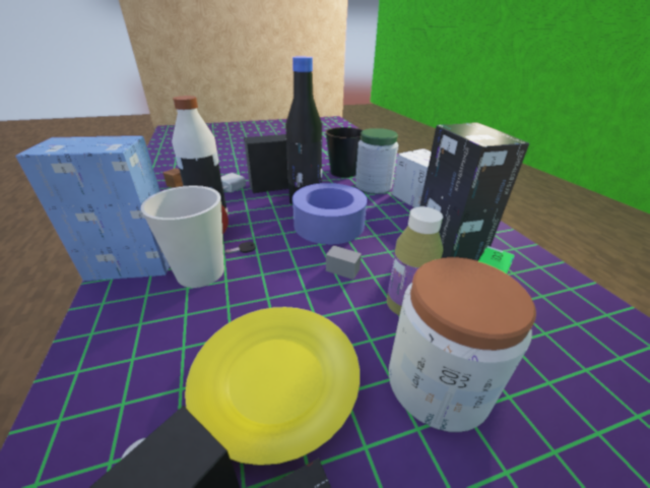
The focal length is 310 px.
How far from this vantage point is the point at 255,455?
222 millimetres

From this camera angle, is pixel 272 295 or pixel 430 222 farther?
pixel 272 295

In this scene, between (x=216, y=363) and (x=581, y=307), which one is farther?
(x=581, y=307)

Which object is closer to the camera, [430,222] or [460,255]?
[430,222]

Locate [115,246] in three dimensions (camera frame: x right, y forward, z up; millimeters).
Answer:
(-248, 372, -3)

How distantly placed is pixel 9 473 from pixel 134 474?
13.5 cm

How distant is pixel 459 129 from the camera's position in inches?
14.91

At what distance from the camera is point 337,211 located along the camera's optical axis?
17.86 inches

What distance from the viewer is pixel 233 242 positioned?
0.470 m

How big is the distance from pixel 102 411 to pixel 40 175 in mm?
238

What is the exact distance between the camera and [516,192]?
2281 mm

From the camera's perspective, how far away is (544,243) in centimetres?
173.1

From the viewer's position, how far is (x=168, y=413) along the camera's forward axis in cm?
26.0

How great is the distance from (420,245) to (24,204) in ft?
8.661

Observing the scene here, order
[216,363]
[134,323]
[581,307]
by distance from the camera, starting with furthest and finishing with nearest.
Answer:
[581,307], [134,323], [216,363]

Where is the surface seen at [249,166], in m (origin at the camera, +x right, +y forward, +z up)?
(-0.140, 0.583, 0.144)

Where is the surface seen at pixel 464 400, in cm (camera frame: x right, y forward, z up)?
(9.8, 22.1, -11.0)

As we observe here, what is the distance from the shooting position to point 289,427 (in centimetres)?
24.5

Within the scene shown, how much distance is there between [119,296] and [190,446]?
25.6 centimetres

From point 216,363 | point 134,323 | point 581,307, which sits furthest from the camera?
point 581,307

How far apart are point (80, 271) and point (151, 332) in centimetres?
14.3

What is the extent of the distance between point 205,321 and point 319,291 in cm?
13.3

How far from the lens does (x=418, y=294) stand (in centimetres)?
21.9
